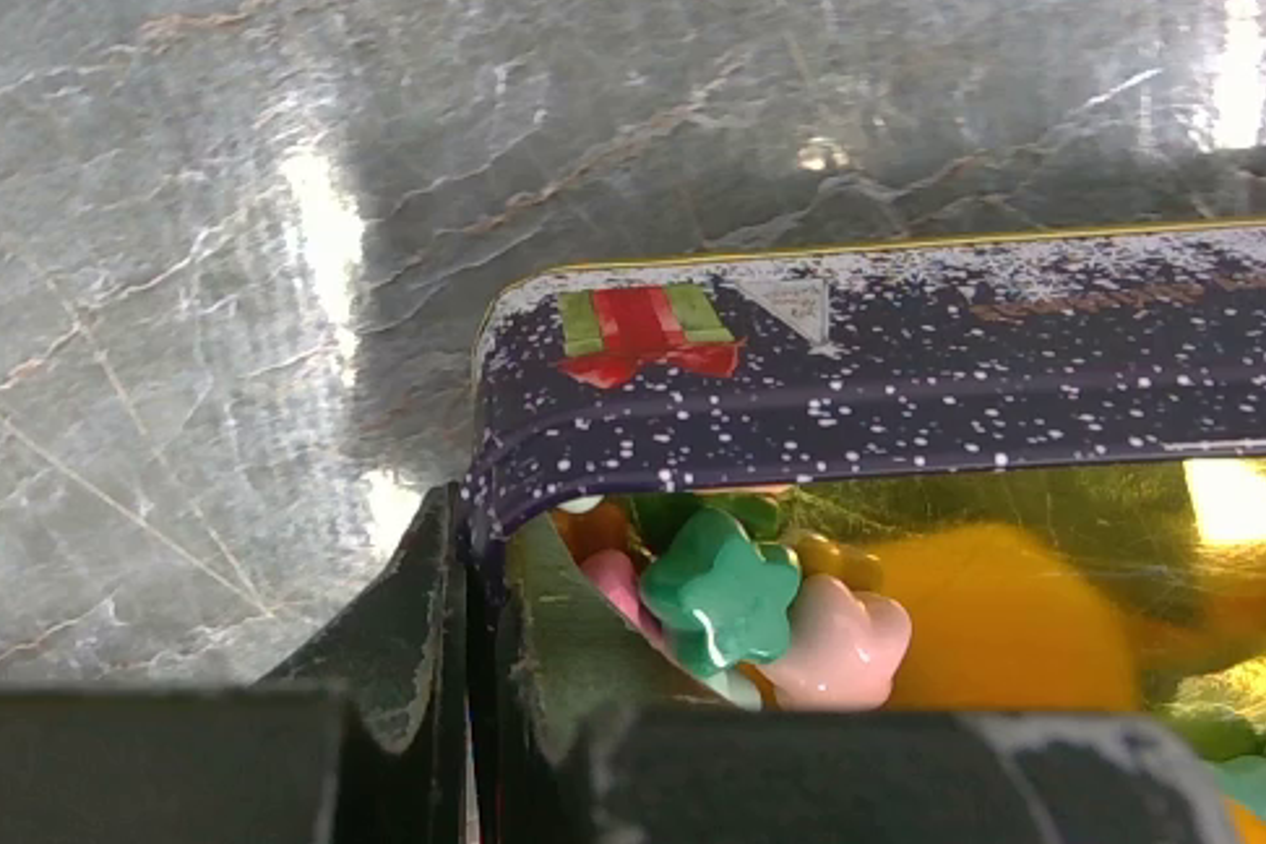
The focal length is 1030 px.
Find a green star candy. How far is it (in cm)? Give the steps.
Pixel: (720, 592)
Edges: (667, 552), (786, 650)
Apparent span = √((786 − 667)² + (650 − 552)²) = 154 px
Real span ≈ 2.3 cm
Depth = focal length × real span / apparent span = 1030 × 2.3 / 154 = 15.4 cm
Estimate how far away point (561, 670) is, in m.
0.082
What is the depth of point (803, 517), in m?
0.168
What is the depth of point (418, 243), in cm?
16.2
